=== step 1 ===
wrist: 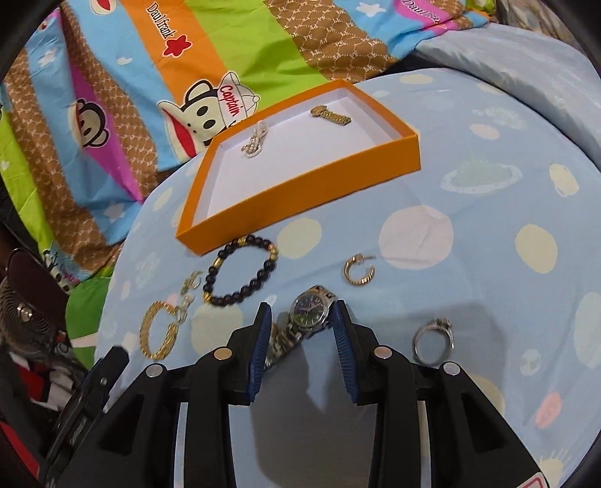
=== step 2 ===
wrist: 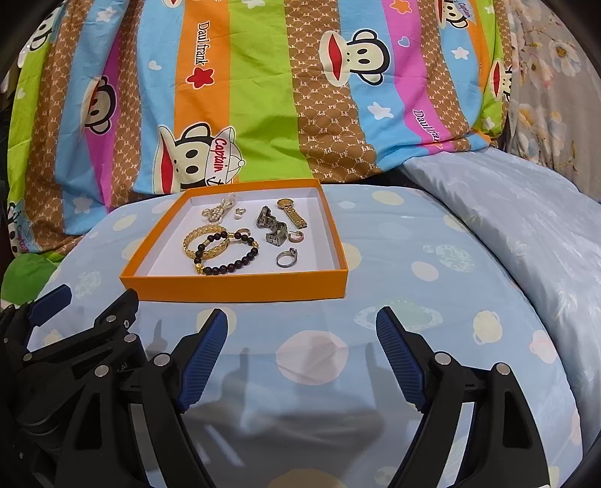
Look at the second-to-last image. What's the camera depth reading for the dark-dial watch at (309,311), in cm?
~12.3 centimeters
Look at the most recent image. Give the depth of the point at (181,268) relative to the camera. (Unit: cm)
~22.5 centimeters
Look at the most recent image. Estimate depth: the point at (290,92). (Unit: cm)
~43.1 centimeters
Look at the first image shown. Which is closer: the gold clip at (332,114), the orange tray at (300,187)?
the orange tray
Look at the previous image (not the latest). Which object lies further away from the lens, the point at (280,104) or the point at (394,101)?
the point at (280,104)
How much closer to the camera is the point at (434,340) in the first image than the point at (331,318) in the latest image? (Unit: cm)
8.1 centimeters
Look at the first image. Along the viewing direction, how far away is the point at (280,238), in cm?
~17.3 centimeters
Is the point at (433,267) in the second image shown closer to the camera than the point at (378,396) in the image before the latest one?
no
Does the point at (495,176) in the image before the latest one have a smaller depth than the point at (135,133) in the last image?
yes
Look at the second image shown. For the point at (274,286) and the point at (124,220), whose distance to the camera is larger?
the point at (124,220)
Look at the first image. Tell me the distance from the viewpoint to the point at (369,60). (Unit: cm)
~30.3 centimeters
